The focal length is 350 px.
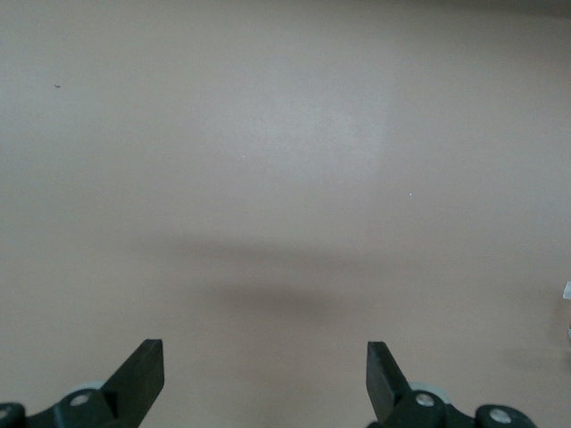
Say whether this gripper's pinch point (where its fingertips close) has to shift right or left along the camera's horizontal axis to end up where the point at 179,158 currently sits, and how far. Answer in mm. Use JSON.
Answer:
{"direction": "left", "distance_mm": 162}

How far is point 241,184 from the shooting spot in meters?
0.553

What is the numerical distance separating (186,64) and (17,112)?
28.0cm

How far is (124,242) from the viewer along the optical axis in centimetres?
56.6

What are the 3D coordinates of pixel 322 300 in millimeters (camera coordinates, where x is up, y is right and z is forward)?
(-139, 57, 577)

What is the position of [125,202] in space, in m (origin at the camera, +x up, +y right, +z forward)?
(0.024, -0.264, 0.558)

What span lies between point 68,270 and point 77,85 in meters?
0.300

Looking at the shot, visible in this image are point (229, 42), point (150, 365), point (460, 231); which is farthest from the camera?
point (460, 231)

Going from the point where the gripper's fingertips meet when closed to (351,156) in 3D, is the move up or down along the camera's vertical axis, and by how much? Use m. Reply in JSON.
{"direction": "up", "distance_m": 0.159}

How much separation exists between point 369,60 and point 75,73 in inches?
17.94

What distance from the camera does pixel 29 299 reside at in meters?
0.579

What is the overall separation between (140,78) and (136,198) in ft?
0.616

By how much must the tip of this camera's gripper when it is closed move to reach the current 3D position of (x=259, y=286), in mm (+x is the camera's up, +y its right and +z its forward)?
(-52, -38, 410)

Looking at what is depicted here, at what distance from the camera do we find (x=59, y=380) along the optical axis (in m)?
0.598

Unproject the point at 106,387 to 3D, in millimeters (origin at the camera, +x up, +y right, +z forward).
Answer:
(-57, -61, 114)

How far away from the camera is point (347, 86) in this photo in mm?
532

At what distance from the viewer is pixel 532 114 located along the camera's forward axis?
536 mm

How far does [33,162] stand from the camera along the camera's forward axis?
1.805 ft

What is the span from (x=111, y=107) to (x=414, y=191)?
1.628ft

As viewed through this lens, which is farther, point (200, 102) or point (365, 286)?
point (365, 286)

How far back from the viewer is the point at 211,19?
0.520 metres

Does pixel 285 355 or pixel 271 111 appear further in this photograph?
pixel 285 355

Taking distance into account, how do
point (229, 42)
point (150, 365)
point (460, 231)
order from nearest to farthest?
point (150, 365)
point (229, 42)
point (460, 231)

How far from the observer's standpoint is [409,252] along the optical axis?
1.856 ft

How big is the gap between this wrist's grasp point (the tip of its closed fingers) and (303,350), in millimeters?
456

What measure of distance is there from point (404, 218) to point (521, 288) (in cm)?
23.3

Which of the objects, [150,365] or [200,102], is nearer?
[150,365]
